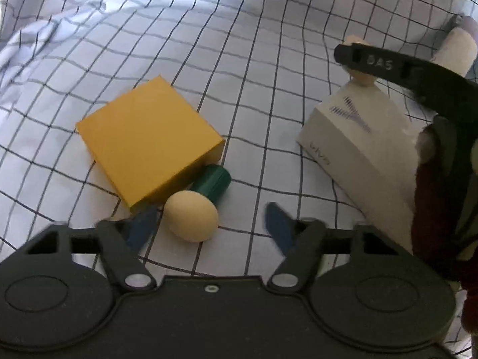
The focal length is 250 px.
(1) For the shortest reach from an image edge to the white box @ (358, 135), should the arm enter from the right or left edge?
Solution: right
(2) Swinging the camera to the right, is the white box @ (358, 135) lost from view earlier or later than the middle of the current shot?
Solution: later
